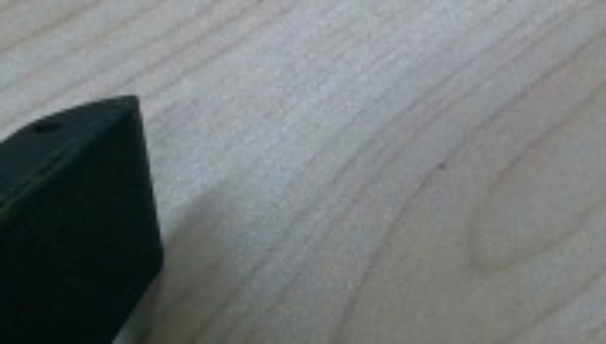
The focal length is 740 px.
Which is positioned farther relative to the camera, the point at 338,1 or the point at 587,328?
the point at 338,1

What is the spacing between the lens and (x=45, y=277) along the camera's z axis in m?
0.080

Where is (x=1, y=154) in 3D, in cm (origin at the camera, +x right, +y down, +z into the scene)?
(-3.1, -0.2, 8.5)

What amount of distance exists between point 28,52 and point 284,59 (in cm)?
4.7

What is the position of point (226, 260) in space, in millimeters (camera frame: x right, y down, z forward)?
(-11, 14, 125)

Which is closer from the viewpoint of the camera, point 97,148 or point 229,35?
point 97,148

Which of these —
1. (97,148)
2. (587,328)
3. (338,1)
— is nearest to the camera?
(97,148)

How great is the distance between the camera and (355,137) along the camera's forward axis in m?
0.128

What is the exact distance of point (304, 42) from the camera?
0.136 metres

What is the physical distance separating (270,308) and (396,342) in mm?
21

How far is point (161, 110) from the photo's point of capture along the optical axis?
0.448 ft

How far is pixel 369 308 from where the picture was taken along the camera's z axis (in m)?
0.117

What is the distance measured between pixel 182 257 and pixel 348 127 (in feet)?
0.113

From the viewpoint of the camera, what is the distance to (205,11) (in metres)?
0.143

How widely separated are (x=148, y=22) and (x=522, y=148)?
0.073 metres

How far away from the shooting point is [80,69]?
0.468 ft

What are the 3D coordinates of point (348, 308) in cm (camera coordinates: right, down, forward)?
(0.8, 2.1, 11.8)

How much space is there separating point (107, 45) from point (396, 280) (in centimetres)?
6.9

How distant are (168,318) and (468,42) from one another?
0.068 m

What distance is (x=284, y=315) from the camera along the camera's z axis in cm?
12.0

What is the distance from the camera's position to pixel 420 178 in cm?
12.3

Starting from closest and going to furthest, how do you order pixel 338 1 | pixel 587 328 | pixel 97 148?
1. pixel 97 148
2. pixel 587 328
3. pixel 338 1
